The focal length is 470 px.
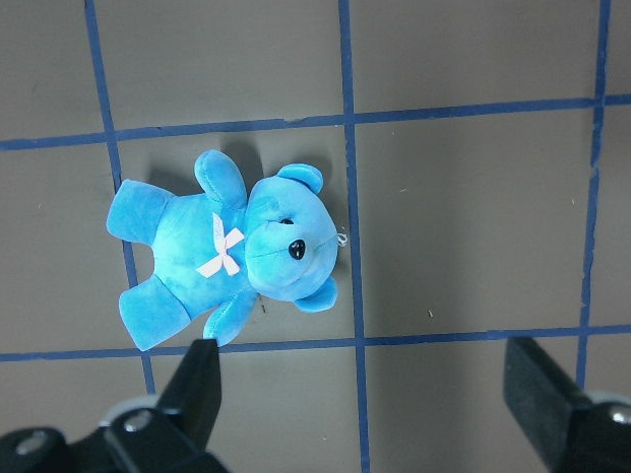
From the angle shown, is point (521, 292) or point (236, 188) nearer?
point (236, 188)

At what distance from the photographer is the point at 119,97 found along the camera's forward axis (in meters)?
0.469

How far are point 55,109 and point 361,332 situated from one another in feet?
1.270

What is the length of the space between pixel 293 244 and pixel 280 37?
205 millimetres

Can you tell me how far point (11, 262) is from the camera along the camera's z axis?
0.505m

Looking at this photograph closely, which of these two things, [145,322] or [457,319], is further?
[457,319]

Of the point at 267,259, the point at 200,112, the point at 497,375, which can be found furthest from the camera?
the point at 497,375

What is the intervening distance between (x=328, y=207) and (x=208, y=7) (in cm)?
22.4

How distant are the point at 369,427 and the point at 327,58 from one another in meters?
0.393

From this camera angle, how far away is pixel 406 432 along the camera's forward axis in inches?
20.45

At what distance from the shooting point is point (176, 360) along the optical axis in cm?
51.7

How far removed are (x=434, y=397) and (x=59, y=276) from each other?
0.424 metres

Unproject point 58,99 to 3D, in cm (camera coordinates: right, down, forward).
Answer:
(-25.7, -13.7, 47.3)

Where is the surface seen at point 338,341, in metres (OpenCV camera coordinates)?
(0.025, 0.113, 0.504)

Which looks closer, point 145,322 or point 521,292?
point 145,322

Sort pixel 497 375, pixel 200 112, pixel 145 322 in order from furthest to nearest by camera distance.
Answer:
pixel 497 375 → pixel 200 112 → pixel 145 322

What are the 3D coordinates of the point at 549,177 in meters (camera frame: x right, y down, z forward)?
(0.234, -0.060, 0.466)

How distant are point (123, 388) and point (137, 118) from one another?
11.56 inches

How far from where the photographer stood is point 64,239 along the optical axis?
498 mm

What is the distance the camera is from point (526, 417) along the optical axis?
5.01 inches

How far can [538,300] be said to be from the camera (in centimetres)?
48.8

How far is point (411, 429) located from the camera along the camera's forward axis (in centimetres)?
51.9

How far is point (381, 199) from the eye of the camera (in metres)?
0.475
